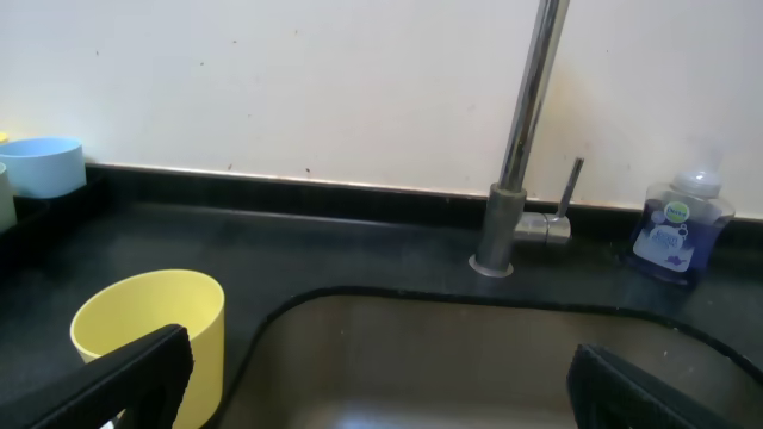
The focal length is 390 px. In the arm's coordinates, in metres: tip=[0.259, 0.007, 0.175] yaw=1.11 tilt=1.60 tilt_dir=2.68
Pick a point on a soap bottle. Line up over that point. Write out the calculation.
Soap bottle: at (687, 215)
Spot straight below the gripper: below the image
Error right in the image ≈ 0.309 m
Error up in the image ≈ 0.288 m
Image right, in the arm's axes = (cos(yaw), sin(yaw)) = (cos(1.11), sin(1.11)) = (0.445, 0.896)
Image up, in the arm's axes = (-sin(yaw), cos(yaw)) = (-0.896, 0.445)
Move = error right * image right + error up * image up = 0.309 * (0.445, 0.896) + 0.288 * (-0.896, 0.445) = (-0.121, 0.405) m
Goal = tip + move = (0.259, 0.007) + (-0.121, 0.405) = (0.138, 0.412) m
Distance to move = sqrt((-0.121)^2 + 0.405^2) = 0.423 m
Lined up already (within 0.02 m)? 0.423 >= 0.02, so no
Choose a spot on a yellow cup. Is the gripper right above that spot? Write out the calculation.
Yellow cup: at (160, 298)
Spot straight below the gripper: below the image
Error right in the image ≈ -0.146 m
Error up in the image ≈ 0.133 m
Image right, in the arm's axes = (cos(yaw), sin(yaw)) = (cos(1.11), sin(1.11)) = (0.445, 0.896)
Image up, in the arm's axes = (-sin(yaw), cos(yaw)) = (-0.896, 0.445)
Move = error right * image right + error up * image up = -0.146 * (0.445, 0.896) + 0.133 * (-0.896, 0.445) = (-0.184, -0.072) m
Goal = tip + move = (0.259, 0.007) + (-0.184, -0.072) = (0.075, -0.065) m
Distance to move = sqrt((-0.184)^2 + (-0.072)^2) = 0.198 m
Lined up (within 0.02 m)? 0.198 >= 0.02, so no
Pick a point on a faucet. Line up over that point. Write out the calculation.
Faucet: at (509, 225)
Spot straight below the gripper: below the image
Error right in the image ≈ 0.125 m
Error up in the image ≈ 0.270 m
Image right, in the arm's axes = (cos(yaw), sin(yaw)) = (cos(1.11), sin(1.11)) = (0.445, 0.896)
Image up, in the arm's axes = (-sin(yaw), cos(yaw)) = (-0.896, 0.445)
Move = error right * image right + error up * image up = 0.125 * (0.445, 0.896) + 0.270 * (-0.896, 0.445) = (-0.186, 0.232) m
Goal = tip + move = (0.259, 0.007) + (-0.186, 0.232) = (0.073, 0.239) m
Distance to move = sqrt((-0.186)^2 + 0.232^2) = 0.297 m
Lined up already (within 0.02 m)? 0.297 >= 0.02, so no
